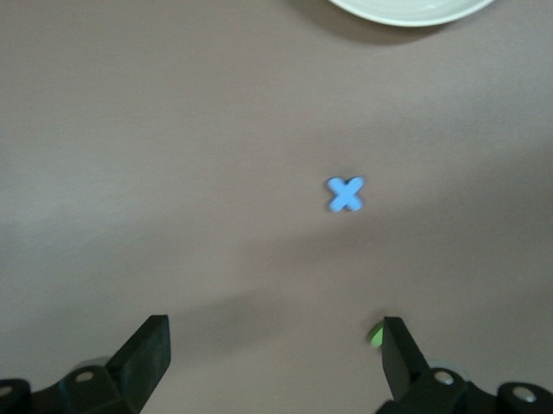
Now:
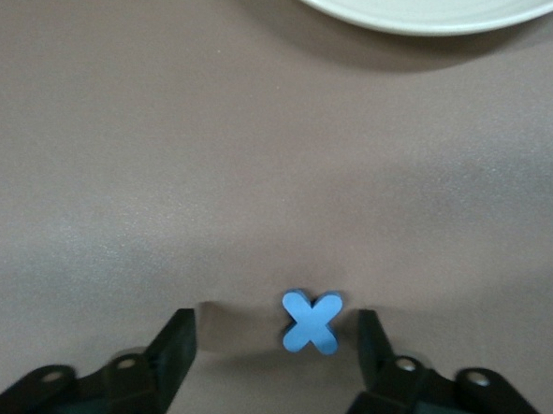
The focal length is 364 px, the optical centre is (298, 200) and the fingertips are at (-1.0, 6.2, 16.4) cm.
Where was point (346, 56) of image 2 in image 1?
[355, 34]
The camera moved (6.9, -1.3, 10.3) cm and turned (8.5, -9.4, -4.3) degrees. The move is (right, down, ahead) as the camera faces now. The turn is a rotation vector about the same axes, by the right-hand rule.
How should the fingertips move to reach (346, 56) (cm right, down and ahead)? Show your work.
Same point in image 1: (355, 34)
Lens distortion: small
Corrected for the turn = (355, 34) rotated by (-8.5, 9.4, 4.3) degrees = (424, 97)
Disparity in x = 424 - 346 = 78 px
Pixels from centre = 424 - 298 = 126 px
Depth = (focal length * move right - pixels from centre * move ahead) / disparity = (364 * 6.9 - 126 * 10.3) / 78 = (2511.6 - 1297.8) / 78 = 1213.8 / 78 = 15.6 cm
Right of the camera = (x - centre x) * depth / focal length = (346 - 298) * 15.6 / 364 = 2.1 cm
Down from the camera = (y - centre y) * depth / focal length = (56 - 200) * 15.6 / 364 = -6.2 cm
From the fingertips = (right, down, depth) - fingertips = (2.1, -6.2, 15.6) - (-1.0, 6.2, 16.4) = (3.1, -12.4, -0.8) cm
Between the fingers? no
